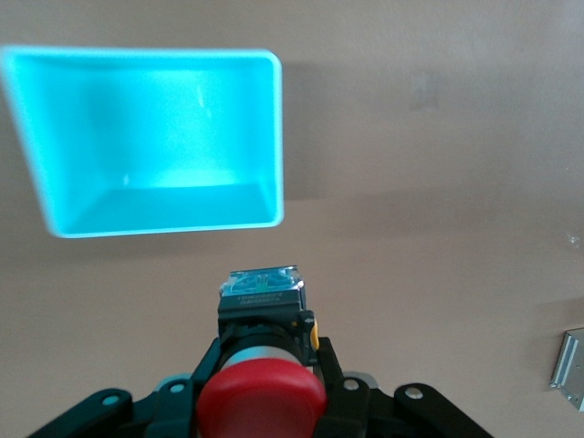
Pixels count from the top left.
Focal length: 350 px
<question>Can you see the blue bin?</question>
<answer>yes</answer>
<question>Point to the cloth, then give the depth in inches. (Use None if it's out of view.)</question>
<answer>None</answer>
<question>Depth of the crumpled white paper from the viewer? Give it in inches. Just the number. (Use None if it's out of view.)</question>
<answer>None</answer>
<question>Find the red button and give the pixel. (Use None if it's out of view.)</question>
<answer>(262, 398)</answer>
